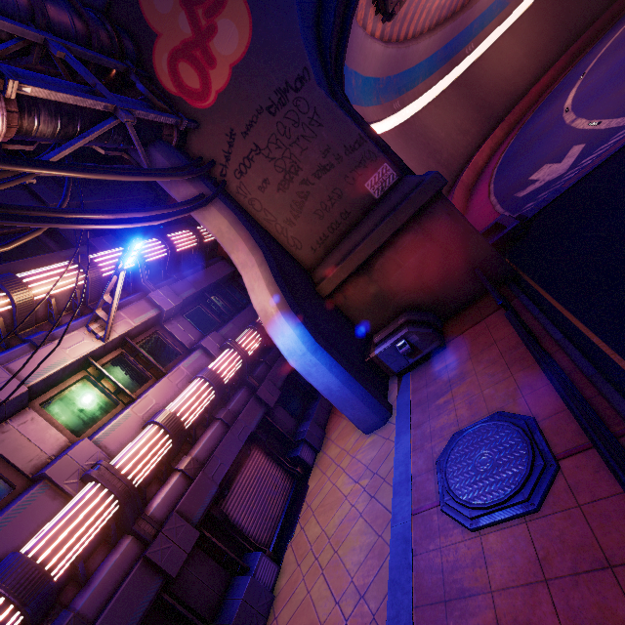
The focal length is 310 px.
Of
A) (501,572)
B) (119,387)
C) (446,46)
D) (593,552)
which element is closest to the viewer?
(593,552)

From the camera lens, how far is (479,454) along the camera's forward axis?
5555mm

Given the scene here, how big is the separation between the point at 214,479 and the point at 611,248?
36.5 feet

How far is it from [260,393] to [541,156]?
1955cm

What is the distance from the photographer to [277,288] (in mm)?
9125

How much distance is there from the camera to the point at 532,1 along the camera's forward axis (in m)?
34.3

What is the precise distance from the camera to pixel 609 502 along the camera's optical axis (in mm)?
3762

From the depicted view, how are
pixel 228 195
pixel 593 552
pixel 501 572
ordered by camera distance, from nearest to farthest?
pixel 593 552 → pixel 501 572 → pixel 228 195

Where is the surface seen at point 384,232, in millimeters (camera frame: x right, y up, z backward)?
(2270, 2517, -9883)

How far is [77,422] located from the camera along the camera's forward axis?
7328 millimetres

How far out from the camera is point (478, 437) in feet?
19.2

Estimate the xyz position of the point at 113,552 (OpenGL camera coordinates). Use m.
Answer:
(-3.90, -4.71, -6.13)

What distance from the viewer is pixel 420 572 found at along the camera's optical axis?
4898 mm

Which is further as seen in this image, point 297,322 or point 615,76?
point 615,76

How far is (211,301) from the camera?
40.3 feet

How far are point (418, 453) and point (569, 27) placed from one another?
51.1 metres

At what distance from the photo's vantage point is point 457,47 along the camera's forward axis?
3080 cm

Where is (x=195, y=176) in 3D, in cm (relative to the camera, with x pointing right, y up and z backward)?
(-363, 424, -972)

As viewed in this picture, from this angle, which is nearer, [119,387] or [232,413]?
[119,387]

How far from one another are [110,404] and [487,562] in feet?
28.0

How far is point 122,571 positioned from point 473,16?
4561 centimetres

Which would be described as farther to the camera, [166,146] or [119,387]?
[166,146]

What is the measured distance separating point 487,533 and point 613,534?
4.98 feet
